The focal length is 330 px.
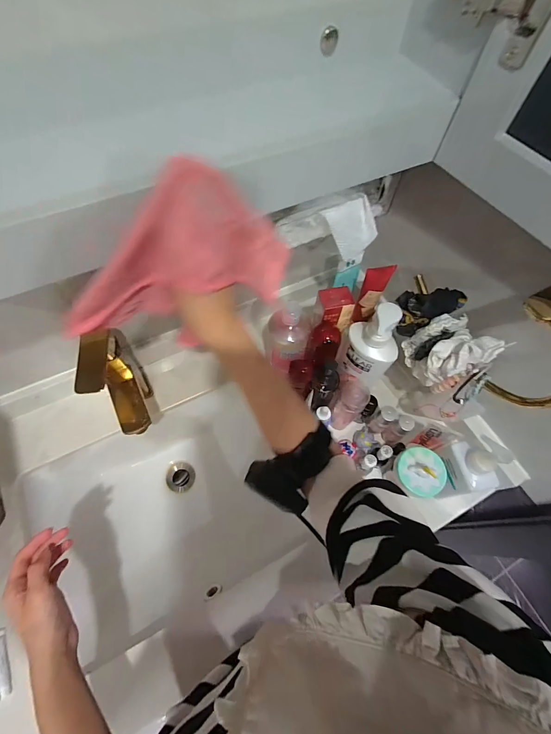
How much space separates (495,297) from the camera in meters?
0.472

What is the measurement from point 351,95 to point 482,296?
32.1 centimetres

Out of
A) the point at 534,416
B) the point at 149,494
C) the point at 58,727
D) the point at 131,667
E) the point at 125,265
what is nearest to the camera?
the point at 125,265

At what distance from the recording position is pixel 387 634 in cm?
18.6

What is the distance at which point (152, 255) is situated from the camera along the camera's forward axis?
0.280 meters

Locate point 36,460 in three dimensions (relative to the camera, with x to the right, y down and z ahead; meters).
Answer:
(-0.401, 0.157, 0.557)

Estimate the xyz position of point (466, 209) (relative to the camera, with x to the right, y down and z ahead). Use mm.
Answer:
(278, -229, 484)

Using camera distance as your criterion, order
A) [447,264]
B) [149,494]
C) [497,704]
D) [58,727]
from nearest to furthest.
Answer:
[497,704], [58,727], [447,264], [149,494]

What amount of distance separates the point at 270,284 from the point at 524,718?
33.0 centimetres

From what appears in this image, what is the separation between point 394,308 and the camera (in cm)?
41.7

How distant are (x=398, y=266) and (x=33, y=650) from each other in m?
0.697

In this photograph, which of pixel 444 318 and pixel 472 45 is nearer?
pixel 472 45

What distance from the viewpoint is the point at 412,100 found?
1.170 ft

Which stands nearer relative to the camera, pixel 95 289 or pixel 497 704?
pixel 497 704

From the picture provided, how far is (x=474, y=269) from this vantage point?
0.495 meters

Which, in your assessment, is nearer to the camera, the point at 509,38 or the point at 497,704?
the point at 497,704

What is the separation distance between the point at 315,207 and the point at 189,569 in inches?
23.26

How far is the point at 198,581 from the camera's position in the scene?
53.4 centimetres

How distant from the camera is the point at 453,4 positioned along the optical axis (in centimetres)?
30.8

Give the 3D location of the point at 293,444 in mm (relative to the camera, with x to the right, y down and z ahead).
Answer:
(19, 84, 360)

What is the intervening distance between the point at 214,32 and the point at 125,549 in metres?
0.735

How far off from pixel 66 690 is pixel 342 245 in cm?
57.3

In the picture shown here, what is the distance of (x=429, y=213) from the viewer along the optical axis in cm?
52.8
